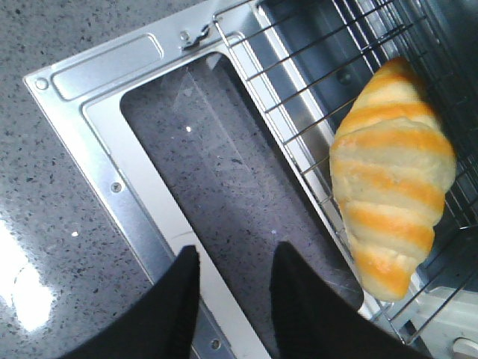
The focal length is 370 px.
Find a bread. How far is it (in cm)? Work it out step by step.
Location: (392, 156)
Opposite edges: (366, 85), (420, 262)
Size in the image = sqrt((420 - 366)**2 + (262 - 85)**2) = 185 px
Physical size ~ 11.5 cm
Distance = focal length * physical size / size in the image = 370 * 11.5 / 185 = 23.0 cm
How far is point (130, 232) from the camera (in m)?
0.234
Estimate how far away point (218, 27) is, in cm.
23.8
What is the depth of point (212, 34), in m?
0.266
